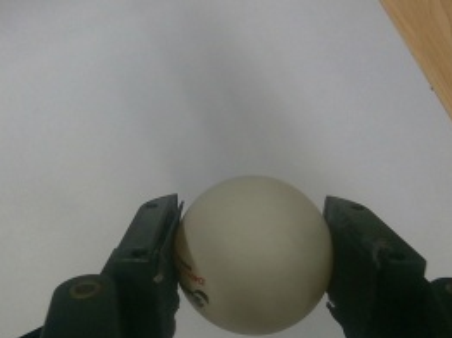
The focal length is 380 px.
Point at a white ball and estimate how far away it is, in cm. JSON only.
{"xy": [252, 237], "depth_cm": 8.5}
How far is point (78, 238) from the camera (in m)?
0.249
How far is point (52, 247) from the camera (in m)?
0.245
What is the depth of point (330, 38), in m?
0.304
